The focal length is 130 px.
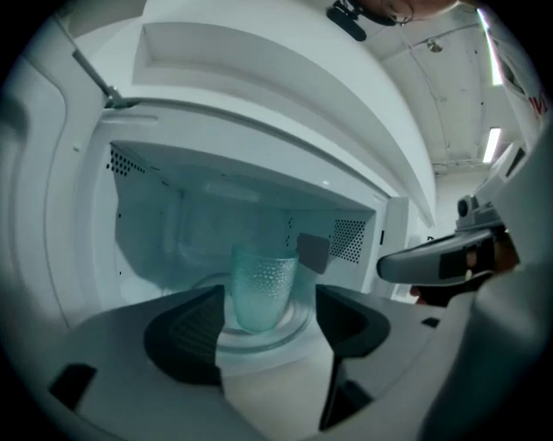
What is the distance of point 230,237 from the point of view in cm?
33.8

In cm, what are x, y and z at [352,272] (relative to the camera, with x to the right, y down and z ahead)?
(11.6, 7.9, 17.6)

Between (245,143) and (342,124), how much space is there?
0.74 meters

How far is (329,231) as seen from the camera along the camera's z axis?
22.4 cm

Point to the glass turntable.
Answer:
[288,324]

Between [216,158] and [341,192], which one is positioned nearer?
[216,158]

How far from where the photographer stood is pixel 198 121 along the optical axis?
0.07 meters

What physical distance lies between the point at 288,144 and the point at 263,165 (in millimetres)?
30

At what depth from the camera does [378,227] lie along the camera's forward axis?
0.16m

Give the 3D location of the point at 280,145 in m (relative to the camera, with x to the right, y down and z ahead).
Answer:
(0.003, -0.060, 0.097)

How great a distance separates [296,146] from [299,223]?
21.8cm

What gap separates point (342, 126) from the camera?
0.56m

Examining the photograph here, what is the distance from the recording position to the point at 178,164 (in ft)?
0.33

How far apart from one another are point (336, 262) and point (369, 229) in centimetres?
7.6

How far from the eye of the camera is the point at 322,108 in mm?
494

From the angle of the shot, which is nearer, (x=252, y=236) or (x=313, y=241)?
(x=313, y=241)

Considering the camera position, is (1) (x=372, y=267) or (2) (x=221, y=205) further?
(2) (x=221, y=205)

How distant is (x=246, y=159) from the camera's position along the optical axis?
0.288ft
